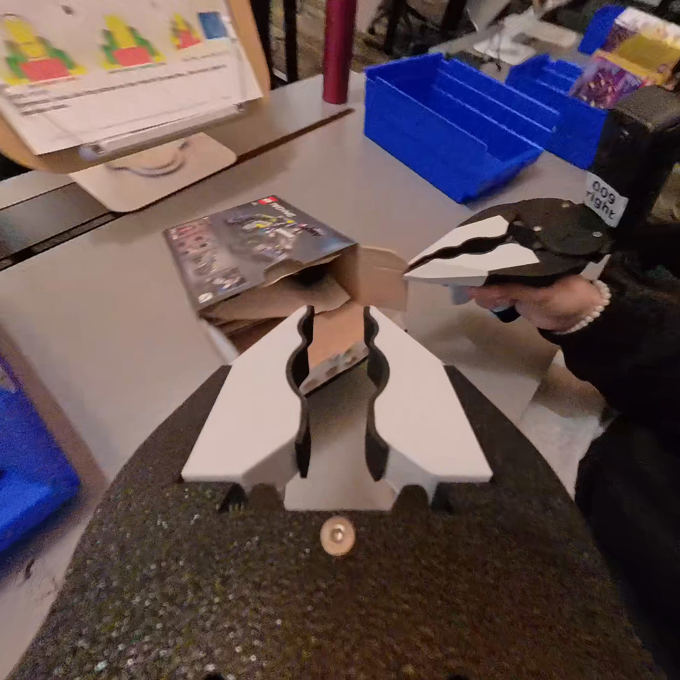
**Question:** Estimate the distance between the camera and the spot at pixel (375, 16).
**Answer:** approx. 259.4 cm

**Question:** I'd like the distance from the camera to the spot at pixel (10, 82).
**Answer:** approx. 27.4 cm

**Question:** What's the distance to the spot at pixel (607, 339) from the camera position?
**Answer:** approx. 27.0 cm

**Question:** Are the camera and the spot at pixel (180, 122) separated by more than 80 cm?
**Answer:** no

**Question:** Give the depth of the spot at pixel (42, 211) relative to the camera.
**Answer:** approx. 40.6 cm

**Question:** the depth at the spot at pixel (554, 461)?
**Answer:** approx. 34.5 cm

